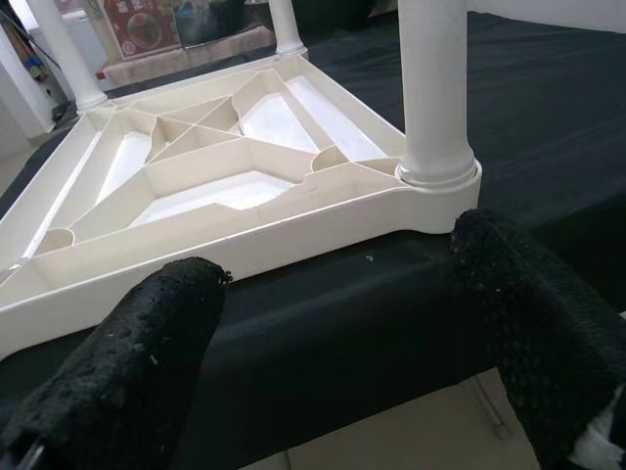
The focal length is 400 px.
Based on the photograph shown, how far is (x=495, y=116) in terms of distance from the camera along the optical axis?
1.285 feet

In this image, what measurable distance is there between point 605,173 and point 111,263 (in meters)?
0.354

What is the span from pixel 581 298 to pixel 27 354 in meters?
0.298

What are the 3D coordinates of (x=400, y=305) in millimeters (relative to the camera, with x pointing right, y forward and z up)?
(53, 236, -44)

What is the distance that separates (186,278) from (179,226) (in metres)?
0.206

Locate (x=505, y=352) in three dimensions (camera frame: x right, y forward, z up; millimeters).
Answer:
(39, 79, -24)

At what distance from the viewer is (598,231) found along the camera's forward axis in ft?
0.829

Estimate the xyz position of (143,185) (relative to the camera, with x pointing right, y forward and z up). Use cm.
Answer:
(-15.9, 37.4, 4.5)

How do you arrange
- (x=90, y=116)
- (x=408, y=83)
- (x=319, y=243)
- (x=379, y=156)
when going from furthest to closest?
1. (x=90, y=116)
2. (x=379, y=156)
3. (x=319, y=243)
4. (x=408, y=83)

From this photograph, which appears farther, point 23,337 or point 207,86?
point 207,86

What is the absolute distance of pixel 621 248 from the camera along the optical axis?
0.860 ft

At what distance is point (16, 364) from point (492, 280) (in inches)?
11.19

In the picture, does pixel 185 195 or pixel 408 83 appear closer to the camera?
pixel 408 83

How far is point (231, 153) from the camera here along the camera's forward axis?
384 mm

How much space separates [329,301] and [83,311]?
15.2cm

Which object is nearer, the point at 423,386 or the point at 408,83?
the point at 408,83

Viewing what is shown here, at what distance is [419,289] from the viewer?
0.237 meters

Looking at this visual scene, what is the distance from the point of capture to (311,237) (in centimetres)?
25.5

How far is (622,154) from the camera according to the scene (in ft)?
0.970

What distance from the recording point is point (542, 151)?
318 mm

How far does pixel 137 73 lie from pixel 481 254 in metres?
1.305

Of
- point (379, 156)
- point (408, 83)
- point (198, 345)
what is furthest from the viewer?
point (379, 156)

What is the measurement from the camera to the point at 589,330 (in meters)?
0.060
